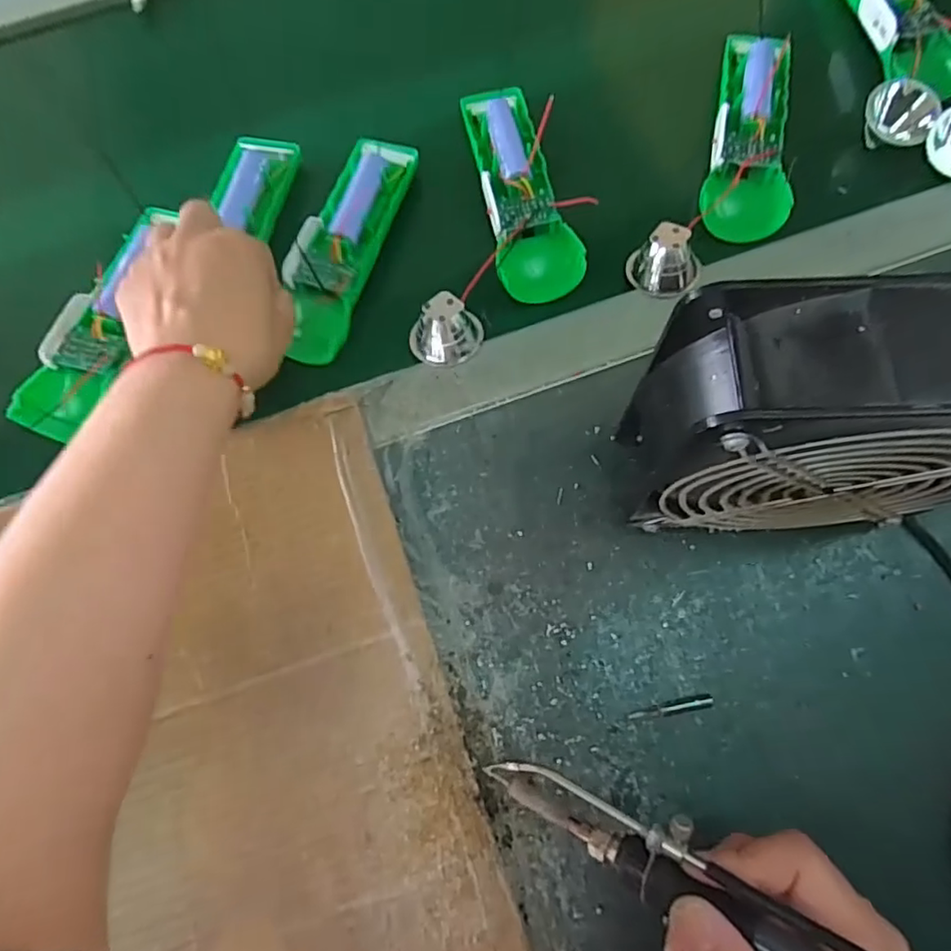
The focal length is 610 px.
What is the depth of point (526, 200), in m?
0.36
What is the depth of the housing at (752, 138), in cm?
38.0
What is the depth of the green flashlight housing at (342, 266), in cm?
37.5
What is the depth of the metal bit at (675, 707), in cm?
29.9
